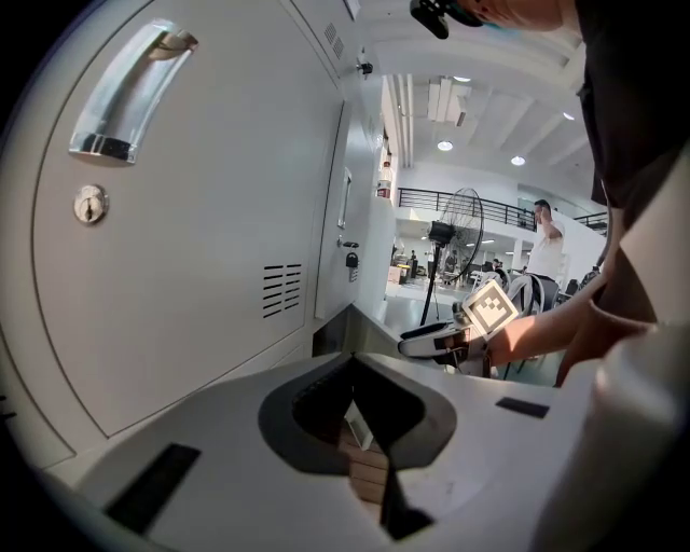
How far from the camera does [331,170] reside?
24.6 centimetres

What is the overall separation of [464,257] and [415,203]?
17.660 ft

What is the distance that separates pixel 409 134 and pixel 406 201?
7.602ft

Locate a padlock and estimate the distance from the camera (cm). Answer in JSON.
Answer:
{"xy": [352, 261], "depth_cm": 27.8}

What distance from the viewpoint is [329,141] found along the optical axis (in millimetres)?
217

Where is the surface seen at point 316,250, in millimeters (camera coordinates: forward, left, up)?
(252, 50, 39)

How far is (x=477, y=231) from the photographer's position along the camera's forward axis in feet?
2.83

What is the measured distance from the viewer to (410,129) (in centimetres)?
358.0

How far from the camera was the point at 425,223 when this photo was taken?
5.39m

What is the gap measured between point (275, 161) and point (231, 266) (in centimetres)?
11.4

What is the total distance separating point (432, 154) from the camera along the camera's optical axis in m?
4.73

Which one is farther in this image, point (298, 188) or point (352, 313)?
point (352, 313)

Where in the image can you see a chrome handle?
(123, 91)

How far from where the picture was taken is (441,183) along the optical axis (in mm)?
4880

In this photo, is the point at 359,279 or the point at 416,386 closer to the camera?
the point at 416,386

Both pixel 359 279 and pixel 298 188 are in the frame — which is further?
pixel 359 279

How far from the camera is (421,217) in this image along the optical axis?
544.4 centimetres

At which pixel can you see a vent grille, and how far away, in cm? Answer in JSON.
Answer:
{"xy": [283, 289], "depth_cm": 19.2}

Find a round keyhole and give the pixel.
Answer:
(90,203)

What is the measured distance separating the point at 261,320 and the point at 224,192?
13.1cm

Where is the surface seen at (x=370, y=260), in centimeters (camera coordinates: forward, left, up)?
(56.6, -7.9, 5.3)

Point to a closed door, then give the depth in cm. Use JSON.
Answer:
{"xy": [195, 270], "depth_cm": 9.2}
